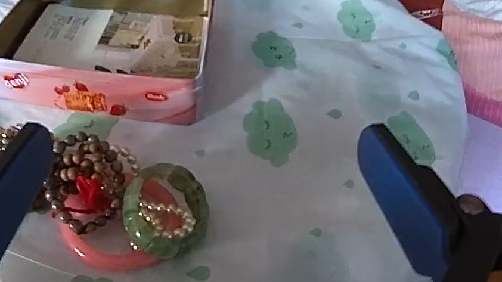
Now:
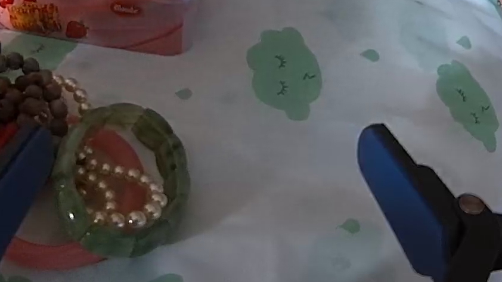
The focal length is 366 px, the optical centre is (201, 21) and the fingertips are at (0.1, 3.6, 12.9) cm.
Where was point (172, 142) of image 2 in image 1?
[196, 186]
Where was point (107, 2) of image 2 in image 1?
[141, 92]
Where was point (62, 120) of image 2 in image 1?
[120, 175]
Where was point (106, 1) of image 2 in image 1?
[141, 91]
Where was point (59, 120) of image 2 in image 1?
[119, 175]
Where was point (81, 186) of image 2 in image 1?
[143, 216]
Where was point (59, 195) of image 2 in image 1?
[129, 222]
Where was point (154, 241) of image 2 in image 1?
[190, 246]
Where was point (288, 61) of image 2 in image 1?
[272, 124]
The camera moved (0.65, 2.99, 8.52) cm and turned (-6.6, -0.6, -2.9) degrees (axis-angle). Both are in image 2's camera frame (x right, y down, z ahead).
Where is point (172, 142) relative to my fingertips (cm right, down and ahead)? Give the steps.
Same point in image 1: (196, 186)
Lens distortion: significant, but it mostly cancels in the depth
With the camera's turn undone = (196, 186) rotated by (6.6, 0.6, 2.9) degrees = (193, 137)
Parallax in x = 193 - 172 = 21 px
Pixels from centre = 193 - 201 = -8 px
Depth = (focal length * move right - pixels from centre * move ahead) / parallax = (366 * 0.65 - (-8) * 8.52) / 21 = (237.9 - (-68.16)) / 21 = 306.06 / 21 = 14.6 cm
Right of the camera: about -1.2 cm
Down from the camera: about 5.1 cm
Offset = (right, down, depth) - fingertips = (-1.2, 5.1, 14.6) - (0.1, 3.6, 12.9) = (-1.3, 1.5, 1.7) cm
Between the fingers? no
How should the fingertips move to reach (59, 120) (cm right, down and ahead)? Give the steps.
Same point in image 1: (119, 175)
Lens distortion: significant, but it mostly cancels in the depth
With the camera's turn undone = (119, 175) rotated by (6.6, 0.6, 2.9) degrees = (120, 123)
Parallax in x = 120 - 59 = 61 px
Pixels from centre = 120 - 201 = -81 px
Depth = (focal length * move right - pixels from centre * move ahead) / parallax = (366 * 0.65 - (-81) * 8.52) / 61 = (237.9 - (-690.12)) / 61 = 928.02 / 61 = 15.2 cm
Right of the camera: about -6.4 cm
Down from the camera: about 4.5 cm
Offset = (right, down, depth) - fingertips = (-6.4, 4.5, 15.2) - (0.1, 3.6, 12.9) = (-6.5, 0.9, 2.3) cm
Between the fingers? no
